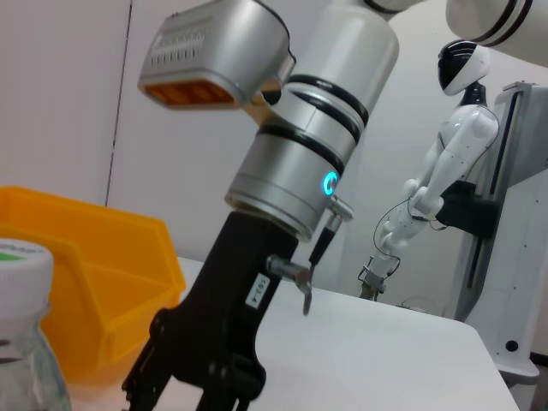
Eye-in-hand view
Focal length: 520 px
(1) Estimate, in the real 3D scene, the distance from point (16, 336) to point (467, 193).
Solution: 195.3 centimeters
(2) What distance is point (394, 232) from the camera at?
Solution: 194.1 centimeters
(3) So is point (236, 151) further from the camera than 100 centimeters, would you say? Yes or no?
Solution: No
